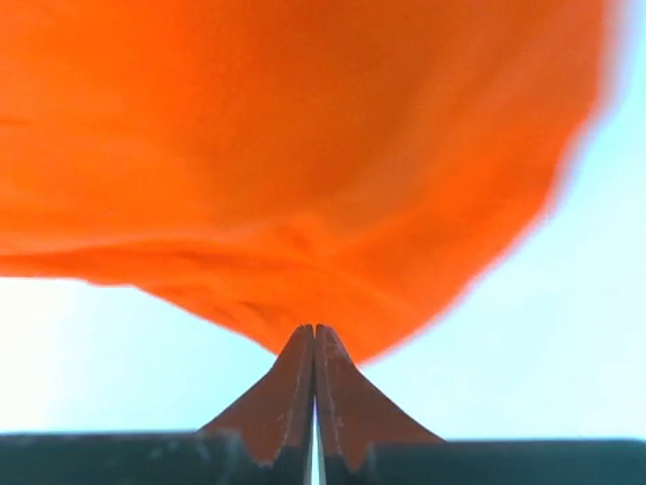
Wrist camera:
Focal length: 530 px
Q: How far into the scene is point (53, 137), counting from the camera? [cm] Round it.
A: 19 cm.
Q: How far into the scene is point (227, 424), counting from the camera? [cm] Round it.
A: 8 cm.
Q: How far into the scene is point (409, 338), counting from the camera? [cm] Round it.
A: 25 cm.
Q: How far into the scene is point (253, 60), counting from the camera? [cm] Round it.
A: 18 cm.
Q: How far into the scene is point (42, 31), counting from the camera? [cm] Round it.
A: 17 cm.
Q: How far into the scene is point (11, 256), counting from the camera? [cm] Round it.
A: 20 cm.
